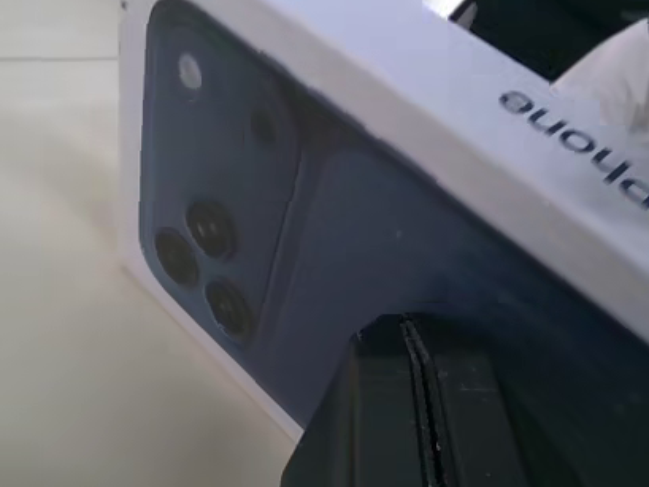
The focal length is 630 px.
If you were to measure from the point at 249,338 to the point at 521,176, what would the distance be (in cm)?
7.9

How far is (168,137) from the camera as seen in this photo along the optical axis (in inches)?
5.21

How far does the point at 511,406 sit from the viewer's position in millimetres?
72

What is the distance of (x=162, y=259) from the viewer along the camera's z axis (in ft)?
0.515

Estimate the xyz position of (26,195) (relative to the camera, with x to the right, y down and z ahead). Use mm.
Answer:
(-87, -14, 184)

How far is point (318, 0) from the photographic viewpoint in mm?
105

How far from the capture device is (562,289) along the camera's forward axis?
0.085m

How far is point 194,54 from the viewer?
11.7cm

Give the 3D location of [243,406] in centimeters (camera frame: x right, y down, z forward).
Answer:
(-2.0, 4.0, 15.3)

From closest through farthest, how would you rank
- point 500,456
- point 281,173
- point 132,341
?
point 500,456, point 281,173, point 132,341

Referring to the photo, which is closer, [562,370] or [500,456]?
[500,456]

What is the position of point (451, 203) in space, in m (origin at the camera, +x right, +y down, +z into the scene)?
(0.019, -0.006, 0.092)

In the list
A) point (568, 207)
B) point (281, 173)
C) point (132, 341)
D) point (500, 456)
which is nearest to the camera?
point (500, 456)

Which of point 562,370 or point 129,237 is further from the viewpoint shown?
point 129,237

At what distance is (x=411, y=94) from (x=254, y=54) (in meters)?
0.030

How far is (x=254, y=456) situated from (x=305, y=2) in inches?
3.82

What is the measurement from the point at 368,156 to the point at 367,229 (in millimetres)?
12

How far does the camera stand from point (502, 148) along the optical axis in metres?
0.088

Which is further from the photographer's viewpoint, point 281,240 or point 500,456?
point 281,240

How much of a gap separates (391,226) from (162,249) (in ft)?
0.241

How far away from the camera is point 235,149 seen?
119mm

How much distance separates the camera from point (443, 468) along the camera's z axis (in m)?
0.061

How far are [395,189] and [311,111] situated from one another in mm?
19
